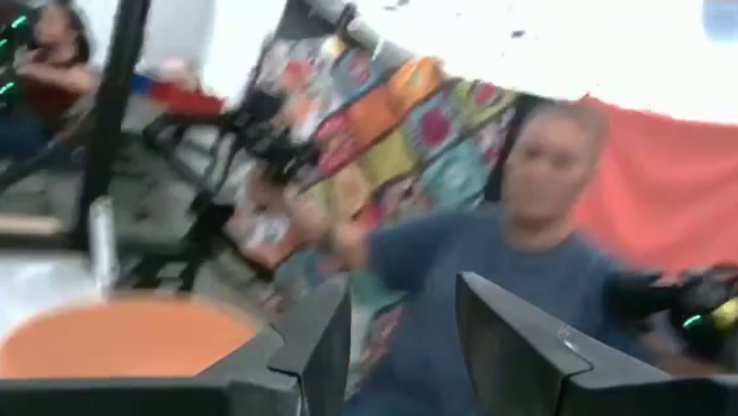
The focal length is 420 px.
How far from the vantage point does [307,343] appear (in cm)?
6.7

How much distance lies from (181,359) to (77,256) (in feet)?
1.666

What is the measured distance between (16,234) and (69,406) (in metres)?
0.825

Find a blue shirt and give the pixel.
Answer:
(516,261)

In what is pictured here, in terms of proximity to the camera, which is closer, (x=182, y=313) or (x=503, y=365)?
(x=503, y=365)

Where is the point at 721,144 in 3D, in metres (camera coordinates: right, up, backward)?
(0.714, 0.128, -0.855)

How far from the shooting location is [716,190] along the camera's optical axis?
0.842 m

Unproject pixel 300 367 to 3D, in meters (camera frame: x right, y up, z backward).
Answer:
(-0.010, -0.023, -0.060)

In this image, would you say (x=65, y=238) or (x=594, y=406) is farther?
(x=65, y=238)

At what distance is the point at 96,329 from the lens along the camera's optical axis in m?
0.312

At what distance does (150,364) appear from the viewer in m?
0.335

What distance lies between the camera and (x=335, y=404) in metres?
0.083

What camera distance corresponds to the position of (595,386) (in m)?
0.053

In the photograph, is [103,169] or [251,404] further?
[103,169]

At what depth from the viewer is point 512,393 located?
0.240 feet

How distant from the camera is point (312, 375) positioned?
0.063 m

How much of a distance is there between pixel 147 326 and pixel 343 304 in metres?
0.314
